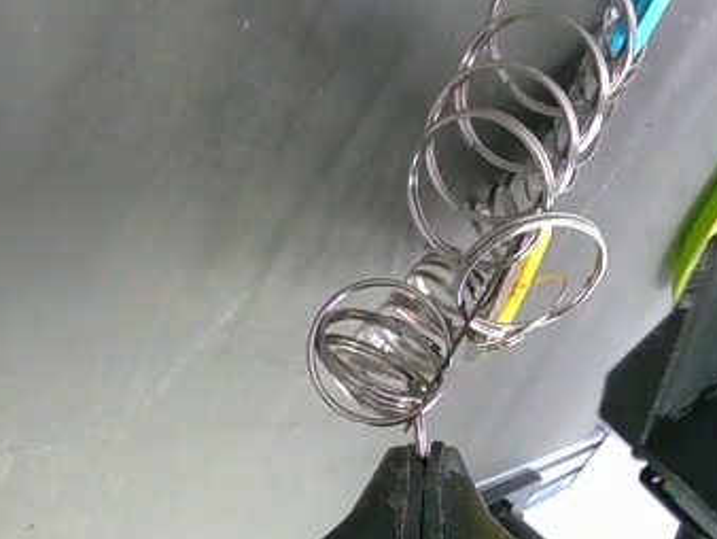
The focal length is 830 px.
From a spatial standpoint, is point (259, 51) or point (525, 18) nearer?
point (259, 51)

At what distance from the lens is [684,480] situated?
0.225 m

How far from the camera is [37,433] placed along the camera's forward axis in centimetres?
16.8

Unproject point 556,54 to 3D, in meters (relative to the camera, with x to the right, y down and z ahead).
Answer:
(0.056, -0.060, 0.237)

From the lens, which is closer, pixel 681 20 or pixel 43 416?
pixel 43 416

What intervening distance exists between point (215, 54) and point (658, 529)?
754 millimetres

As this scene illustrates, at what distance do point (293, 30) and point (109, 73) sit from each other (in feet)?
0.126

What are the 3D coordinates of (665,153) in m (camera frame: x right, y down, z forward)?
(0.143, -0.054, 0.383)

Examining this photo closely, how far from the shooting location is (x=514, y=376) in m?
0.418

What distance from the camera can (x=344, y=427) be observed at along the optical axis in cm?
28.6

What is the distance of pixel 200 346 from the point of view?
193mm

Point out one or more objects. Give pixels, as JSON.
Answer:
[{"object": "keyring", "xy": [459, 268]}]

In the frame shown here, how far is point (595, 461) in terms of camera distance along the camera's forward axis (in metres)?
0.800

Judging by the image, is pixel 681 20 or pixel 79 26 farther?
pixel 681 20

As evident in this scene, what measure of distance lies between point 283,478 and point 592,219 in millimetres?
180

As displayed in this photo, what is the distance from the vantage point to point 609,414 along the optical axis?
0.240 meters

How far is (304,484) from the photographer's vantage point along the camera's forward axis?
28.9cm
